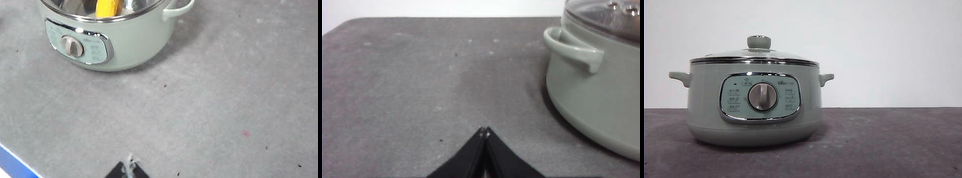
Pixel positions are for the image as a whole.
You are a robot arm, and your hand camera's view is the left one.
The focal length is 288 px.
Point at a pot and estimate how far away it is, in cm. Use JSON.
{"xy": [112, 31], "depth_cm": 44.0}
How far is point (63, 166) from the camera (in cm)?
45.2
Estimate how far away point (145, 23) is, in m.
0.45
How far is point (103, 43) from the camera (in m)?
0.46
